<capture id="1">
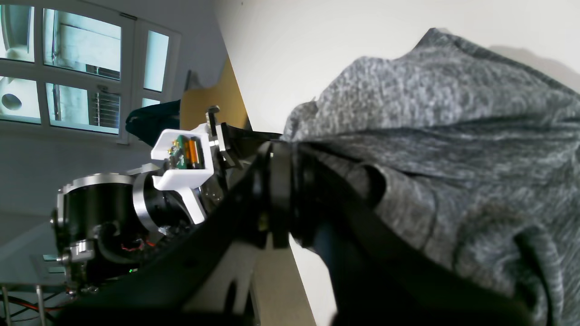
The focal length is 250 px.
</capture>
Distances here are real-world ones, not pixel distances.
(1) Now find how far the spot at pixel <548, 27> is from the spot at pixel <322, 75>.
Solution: Roughly 8.5 inches
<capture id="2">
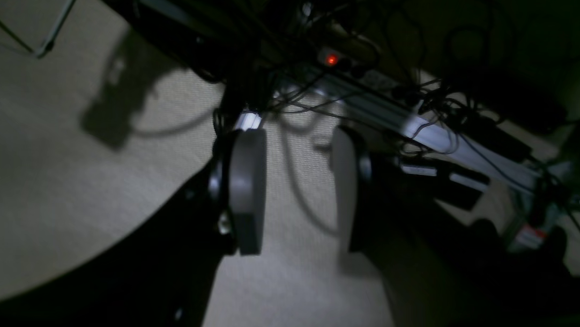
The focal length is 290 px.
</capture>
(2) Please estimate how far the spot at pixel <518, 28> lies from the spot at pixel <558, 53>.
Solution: Roughly 1.9 inches
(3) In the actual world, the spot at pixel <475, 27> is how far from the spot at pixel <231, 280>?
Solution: Roughly 16.5 inches
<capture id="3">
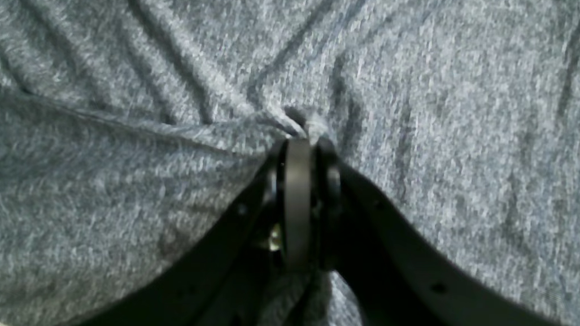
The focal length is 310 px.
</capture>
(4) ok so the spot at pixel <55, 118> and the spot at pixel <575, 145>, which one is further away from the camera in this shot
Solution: The spot at pixel <55, 118>
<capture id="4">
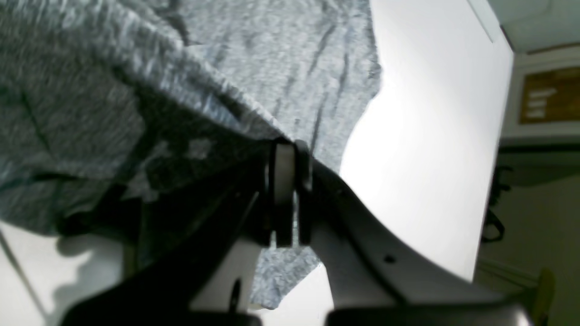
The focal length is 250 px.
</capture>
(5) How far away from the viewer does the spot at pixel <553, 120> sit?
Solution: Roughly 44.7 inches
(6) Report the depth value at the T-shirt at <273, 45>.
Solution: Roughly 8.2 inches
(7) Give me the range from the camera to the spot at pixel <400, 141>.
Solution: Roughly 12.6 inches
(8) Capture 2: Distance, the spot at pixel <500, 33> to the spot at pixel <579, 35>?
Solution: Roughly 3.0 inches
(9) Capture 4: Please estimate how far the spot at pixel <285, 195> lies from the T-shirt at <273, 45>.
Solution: Roughly 6.3 inches
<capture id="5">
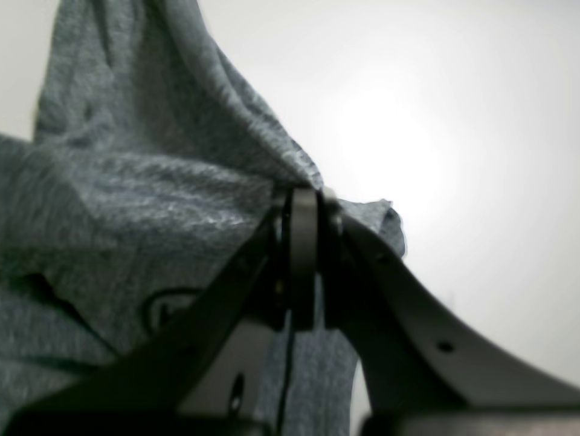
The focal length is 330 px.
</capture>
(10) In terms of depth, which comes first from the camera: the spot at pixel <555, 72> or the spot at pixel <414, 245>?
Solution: The spot at pixel <414, 245>
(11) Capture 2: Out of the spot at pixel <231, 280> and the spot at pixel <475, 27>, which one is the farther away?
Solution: The spot at pixel <231, 280>
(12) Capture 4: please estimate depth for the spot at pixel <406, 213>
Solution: Roughly 13.0 inches
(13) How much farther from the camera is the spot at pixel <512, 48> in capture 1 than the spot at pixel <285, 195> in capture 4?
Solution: 2.5 inches
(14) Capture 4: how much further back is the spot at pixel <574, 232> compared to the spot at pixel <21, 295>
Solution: Roughly 42.8 inches
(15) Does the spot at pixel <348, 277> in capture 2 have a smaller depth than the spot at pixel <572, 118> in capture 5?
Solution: No
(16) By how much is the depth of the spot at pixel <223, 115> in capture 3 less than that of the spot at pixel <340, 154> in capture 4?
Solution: 3.4 inches
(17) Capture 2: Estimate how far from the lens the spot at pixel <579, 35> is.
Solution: Roughly 11.3 inches
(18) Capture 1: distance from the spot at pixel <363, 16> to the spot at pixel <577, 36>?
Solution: Roughly 7.5 inches
